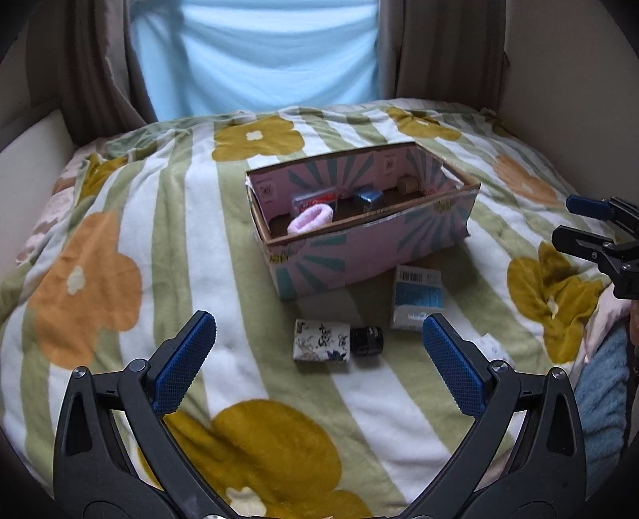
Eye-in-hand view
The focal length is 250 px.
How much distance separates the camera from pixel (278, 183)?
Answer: 38.0 centimetres
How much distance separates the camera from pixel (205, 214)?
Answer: 39.1 centimetres
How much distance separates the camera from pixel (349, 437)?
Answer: 19.6 centimetres
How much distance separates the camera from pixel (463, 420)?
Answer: 19.0 centimetres
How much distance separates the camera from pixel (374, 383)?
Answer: 24.2 centimetres
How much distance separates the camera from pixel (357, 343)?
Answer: 25.8 centimetres
